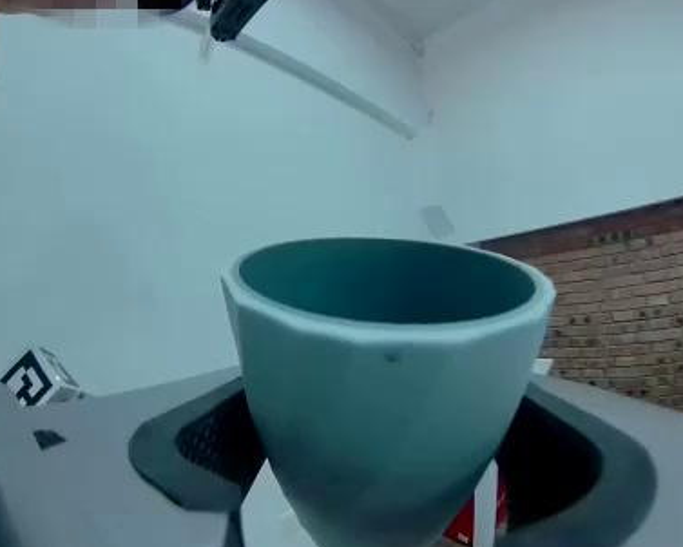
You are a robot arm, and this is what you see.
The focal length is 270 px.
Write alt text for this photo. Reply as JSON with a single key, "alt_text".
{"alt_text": "Close-up of a teal cup in front of a dark grey-rimmed opening, with pale walls and a brick section behind it."}
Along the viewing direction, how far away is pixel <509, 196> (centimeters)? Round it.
Roughly 122 cm from the viewpoint.
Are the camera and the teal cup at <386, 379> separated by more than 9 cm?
No.
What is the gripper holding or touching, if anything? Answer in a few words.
Can't tell; the gripper's contact isn't clearly visible
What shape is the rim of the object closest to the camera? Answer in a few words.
Roughly round, with slightly faceted edges
